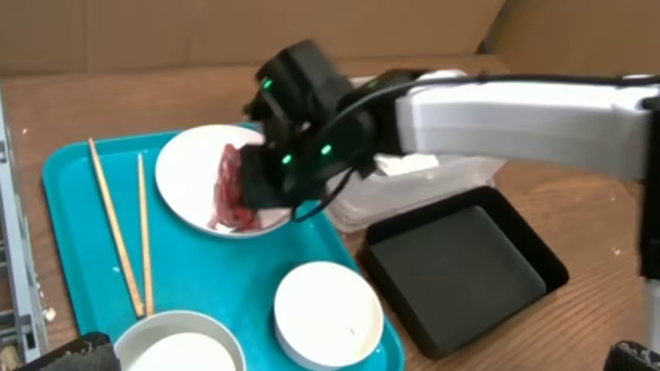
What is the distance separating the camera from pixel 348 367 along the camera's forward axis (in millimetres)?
553

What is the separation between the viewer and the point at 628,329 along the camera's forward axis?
71.8 cm

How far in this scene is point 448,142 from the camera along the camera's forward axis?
395 mm

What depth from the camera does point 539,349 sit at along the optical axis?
0.647 m

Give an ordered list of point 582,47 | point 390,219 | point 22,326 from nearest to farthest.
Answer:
point 22,326, point 390,219, point 582,47

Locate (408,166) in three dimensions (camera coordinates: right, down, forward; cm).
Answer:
(10.7, -2.7, 68.6)

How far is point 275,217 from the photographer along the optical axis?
638 millimetres

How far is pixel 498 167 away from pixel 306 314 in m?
0.420

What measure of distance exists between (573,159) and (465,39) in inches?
32.07

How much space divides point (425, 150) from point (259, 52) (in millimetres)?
523

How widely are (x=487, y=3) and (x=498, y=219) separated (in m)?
0.504

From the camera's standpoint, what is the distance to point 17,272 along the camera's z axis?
0.419 m

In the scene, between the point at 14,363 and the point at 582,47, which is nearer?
the point at 14,363

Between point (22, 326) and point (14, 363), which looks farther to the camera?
point (14, 363)

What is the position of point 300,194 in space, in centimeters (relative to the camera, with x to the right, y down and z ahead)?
(-2.9, 0.9, 52.3)

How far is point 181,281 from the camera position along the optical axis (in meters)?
0.563

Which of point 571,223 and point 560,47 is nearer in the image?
point 571,223

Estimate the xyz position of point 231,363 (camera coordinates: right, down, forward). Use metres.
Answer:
(-0.081, 0.149, 0.430)

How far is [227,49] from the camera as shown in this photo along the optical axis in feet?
2.681

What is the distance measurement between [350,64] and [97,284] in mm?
607

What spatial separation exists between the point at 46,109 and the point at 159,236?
0.798ft

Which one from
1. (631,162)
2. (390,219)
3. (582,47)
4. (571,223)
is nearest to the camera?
(631,162)

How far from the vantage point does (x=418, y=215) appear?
2.319ft
